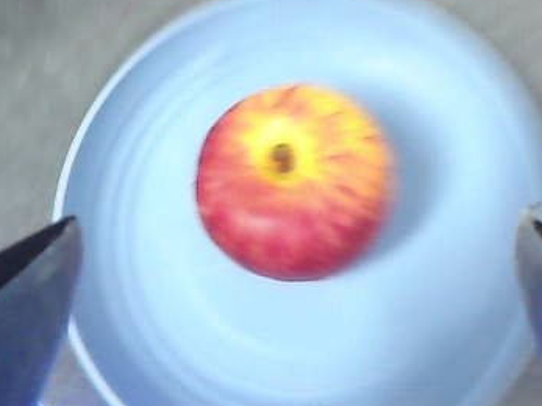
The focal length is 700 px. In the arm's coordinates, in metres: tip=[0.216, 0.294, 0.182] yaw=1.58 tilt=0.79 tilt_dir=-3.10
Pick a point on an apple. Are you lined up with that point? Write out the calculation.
Apple: at (294, 180)
Spot straight below the gripper: (314, 329)
Offset right in the image ≈ -0.007 m
Offset up in the image ≈ 0.041 m
Image right, in the arm's axes = (cos(yaw), sin(yaw)) = (cos(1.58), sin(1.58)) = (-0.009, 1.000)
Image up, in the arm's axes = (-sin(yaw), cos(yaw)) = (-1.000, -0.009)
Move = offset right × image right + offset up × image up = -0.007 × (-0.009, 1.000) + 0.041 × (-1.000, -0.009) = (-0.041, -0.007) m
Goal = tip + move = (0.216, 0.294) + (-0.041, -0.007) = (0.175, 0.287) m
Length of the move = √((-0.041)² + (-0.007)²) = 0.042 m
Lined up (within 0.02 m)? 0.042 ≥ 0.02, so no
